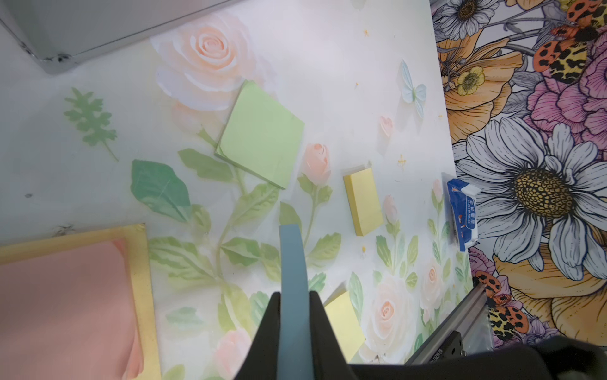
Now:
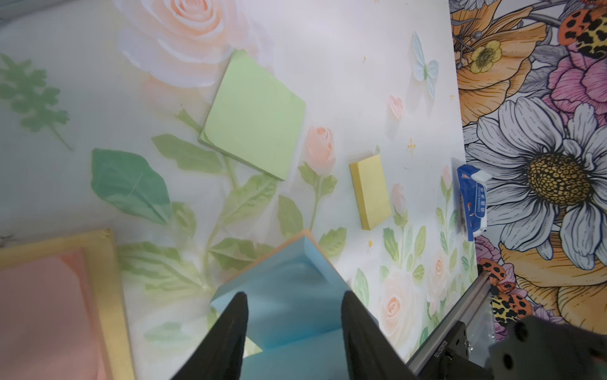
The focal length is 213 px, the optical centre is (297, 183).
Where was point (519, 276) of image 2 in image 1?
[514, 288]
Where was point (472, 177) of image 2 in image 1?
[462, 190]
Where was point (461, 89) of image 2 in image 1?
[449, 110]
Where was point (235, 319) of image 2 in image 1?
on the gripper
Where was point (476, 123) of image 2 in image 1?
[465, 141]
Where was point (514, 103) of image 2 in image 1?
[498, 122]
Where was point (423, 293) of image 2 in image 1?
[417, 300]
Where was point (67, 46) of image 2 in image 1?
[118, 81]
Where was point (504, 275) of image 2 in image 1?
[499, 287]
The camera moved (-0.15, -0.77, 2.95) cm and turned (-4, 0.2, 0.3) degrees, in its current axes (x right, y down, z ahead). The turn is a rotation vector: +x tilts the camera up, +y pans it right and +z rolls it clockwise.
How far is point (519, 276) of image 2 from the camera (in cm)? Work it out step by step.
Match in image 1: (514, 288)
Lens distortion: small, but non-square pixels can throw off triangulation
Estimated depth ≈ 50.1 cm
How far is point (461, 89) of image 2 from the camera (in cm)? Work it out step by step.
Match in image 1: (449, 110)
Lens distortion: small
Without the rotation = (449, 110) rotated by (4, -0.2, -0.3) degrees = (452, 92)
Parallax in x = 452 − 461 = -9 px, too small to triangulate
Estimated depth ≈ 55.5 cm
